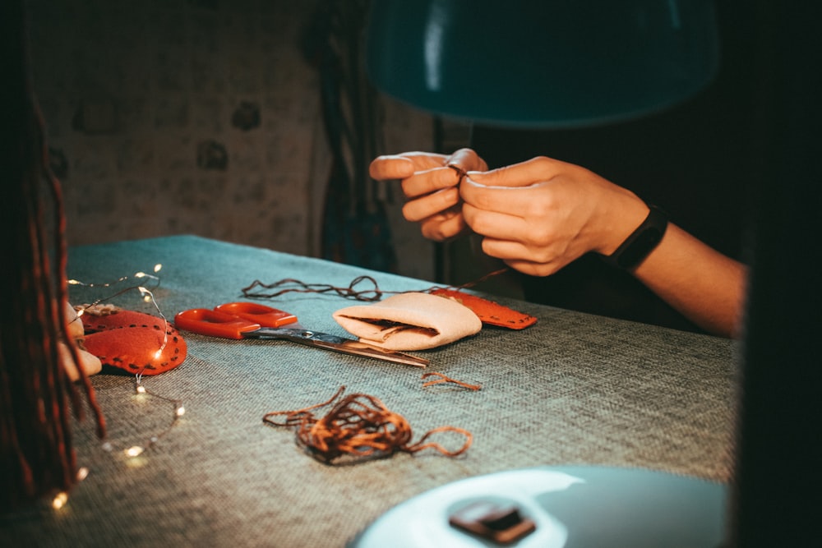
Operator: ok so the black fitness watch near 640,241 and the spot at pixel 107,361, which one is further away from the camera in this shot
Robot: I think the black fitness watch near 640,241.
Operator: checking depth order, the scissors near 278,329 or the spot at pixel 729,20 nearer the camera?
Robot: The scissors near 278,329, by the look of it.
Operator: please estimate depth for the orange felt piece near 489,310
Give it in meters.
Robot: Around 0.783 m.
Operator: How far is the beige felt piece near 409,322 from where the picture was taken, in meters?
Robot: Approximately 0.713 m.
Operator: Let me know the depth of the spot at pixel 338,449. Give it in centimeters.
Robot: That's 56.3 cm.
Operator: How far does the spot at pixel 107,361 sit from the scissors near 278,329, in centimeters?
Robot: Straight line: 13.1 cm.
